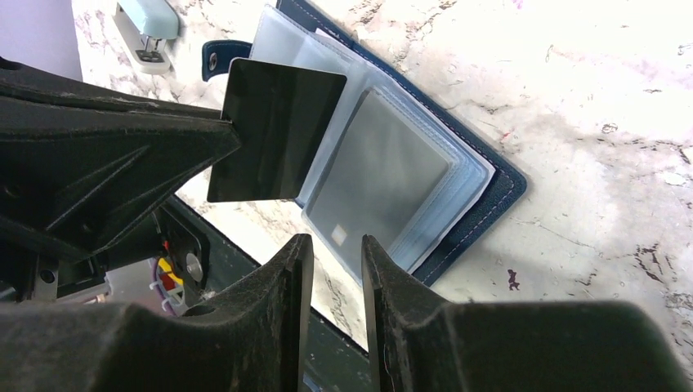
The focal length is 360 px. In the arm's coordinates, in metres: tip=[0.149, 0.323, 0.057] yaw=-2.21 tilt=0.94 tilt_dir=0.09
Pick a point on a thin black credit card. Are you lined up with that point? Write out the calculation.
Thin black credit card: at (282, 98)
Going straight down, the gripper lands at: (382, 225)
Gap right in the image ≈ -0.035 m
Gap up in the image ≈ 0.060 m
Image right, in the arm's axes = (cos(yaw), sin(yaw)) = (cos(-2.21), sin(-2.21)) = (-0.597, -0.803)
Image up, in the arm's axes = (-sin(yaw), cos(yaw)) = (0.803, -0.597)
Move = gap right × image right + gap up × image up = -0.035 × (-0.597, -0.803) + 0.060 × (0.803, -0.597) = (0.069, -0.008) m
New position = tip + move = (0.149, 0.323) + (0.069, -0.008) = (0.218, 0.315) m
Distance to move = √(0.069² + (-0.008)²) = 0.069 m
Lined up (within 0.02 m)? 0.069 ≥ 0.02, so no
